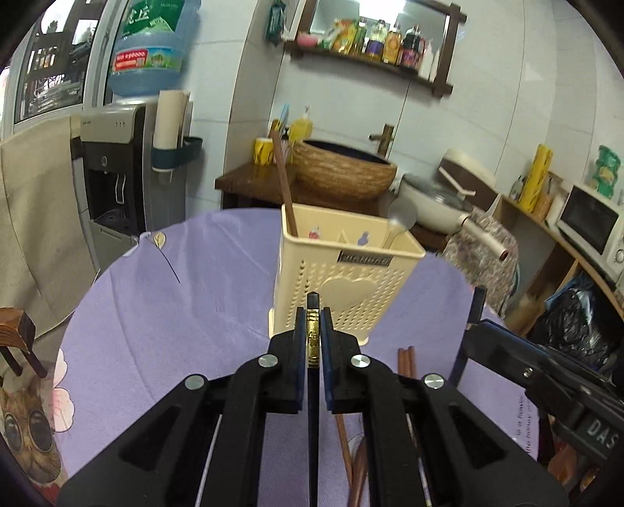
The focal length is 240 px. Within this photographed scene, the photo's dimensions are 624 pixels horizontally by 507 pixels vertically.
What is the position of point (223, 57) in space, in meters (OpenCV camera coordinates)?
(-0.289, -0.635, 0.547)

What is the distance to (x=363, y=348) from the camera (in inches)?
11.71

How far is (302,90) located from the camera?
36.16 inches

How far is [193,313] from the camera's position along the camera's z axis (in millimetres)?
279

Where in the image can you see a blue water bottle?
(150, 46)

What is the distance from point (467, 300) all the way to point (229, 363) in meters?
0.45

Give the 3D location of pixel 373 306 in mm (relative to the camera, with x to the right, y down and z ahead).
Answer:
(70, 61, 259)

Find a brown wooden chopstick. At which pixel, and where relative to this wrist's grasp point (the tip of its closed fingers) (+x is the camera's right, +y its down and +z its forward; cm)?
(285,187), offset (-2.6, -9.9, 9.9)

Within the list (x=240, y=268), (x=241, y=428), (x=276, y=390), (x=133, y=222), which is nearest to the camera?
(x=241, y=428)

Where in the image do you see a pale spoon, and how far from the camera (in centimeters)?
(399, 222), 25.9 centimeters

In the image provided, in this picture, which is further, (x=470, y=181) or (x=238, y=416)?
(x=470, y=181)

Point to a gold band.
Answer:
[312,339]

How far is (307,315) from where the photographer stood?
4.62 inches

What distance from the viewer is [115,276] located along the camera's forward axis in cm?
27.8

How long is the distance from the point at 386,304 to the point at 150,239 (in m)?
0.40

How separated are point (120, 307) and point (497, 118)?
4.968ft

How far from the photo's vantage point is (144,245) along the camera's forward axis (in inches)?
13.66

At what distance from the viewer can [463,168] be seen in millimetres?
774

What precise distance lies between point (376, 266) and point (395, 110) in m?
1.00

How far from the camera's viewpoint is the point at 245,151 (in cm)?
87.8
